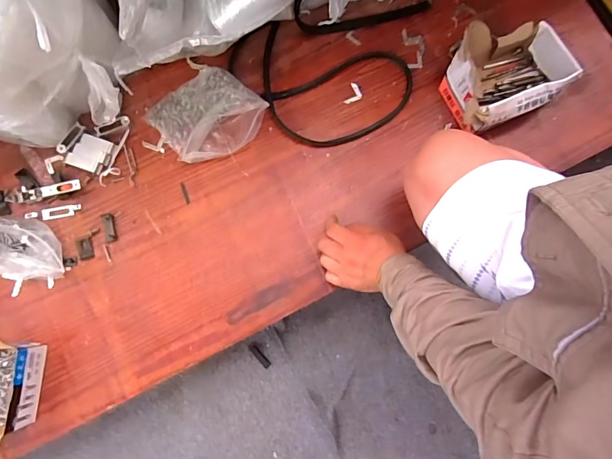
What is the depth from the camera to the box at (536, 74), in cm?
63.9
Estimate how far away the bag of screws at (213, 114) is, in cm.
64.1
